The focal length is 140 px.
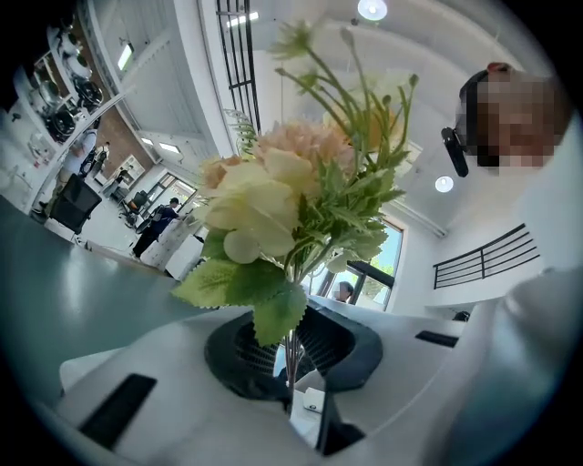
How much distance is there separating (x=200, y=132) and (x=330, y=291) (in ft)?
15.27

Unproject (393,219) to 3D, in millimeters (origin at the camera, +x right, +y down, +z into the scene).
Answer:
(3450, -342, 3997)

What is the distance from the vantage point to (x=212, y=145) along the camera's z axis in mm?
1980

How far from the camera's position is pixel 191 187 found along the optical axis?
4418mm

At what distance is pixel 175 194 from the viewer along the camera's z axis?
438.7 centimetres

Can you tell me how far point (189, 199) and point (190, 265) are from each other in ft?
9.22

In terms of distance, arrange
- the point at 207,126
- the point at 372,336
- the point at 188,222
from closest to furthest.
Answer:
1. the point at 372,336
2. the point at 207,126
3. the point at 188,222

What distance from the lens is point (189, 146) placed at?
2725mm

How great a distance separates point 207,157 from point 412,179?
6149mm

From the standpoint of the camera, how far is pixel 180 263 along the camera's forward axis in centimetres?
256.6

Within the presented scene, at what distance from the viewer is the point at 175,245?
2.77 metres

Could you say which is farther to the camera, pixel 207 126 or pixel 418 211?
pixel 418 211

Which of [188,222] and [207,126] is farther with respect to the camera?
[188,222]

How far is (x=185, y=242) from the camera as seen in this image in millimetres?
2794

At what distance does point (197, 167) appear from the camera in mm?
3601

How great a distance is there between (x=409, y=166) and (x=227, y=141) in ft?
14.79

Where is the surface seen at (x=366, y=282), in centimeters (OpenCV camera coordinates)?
(207.9, 144.5, 334.2)

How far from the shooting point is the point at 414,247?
3.53 metres

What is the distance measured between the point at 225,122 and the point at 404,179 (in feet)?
17.27

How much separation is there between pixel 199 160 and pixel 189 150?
42.0 cm

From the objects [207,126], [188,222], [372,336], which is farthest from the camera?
[188,222]

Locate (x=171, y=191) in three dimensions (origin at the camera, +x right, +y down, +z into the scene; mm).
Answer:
(-4829, -1564, 4457)
